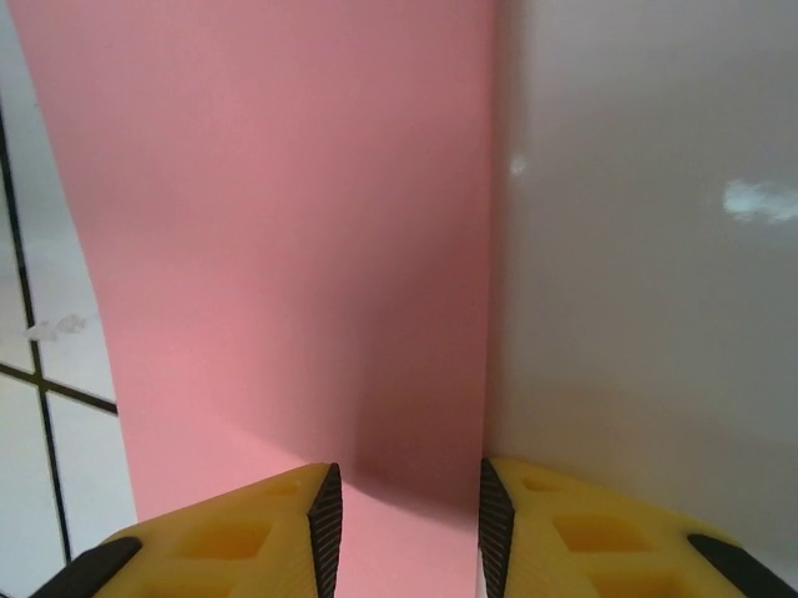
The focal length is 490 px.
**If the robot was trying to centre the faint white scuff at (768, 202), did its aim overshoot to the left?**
yes

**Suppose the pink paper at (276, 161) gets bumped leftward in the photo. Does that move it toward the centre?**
no

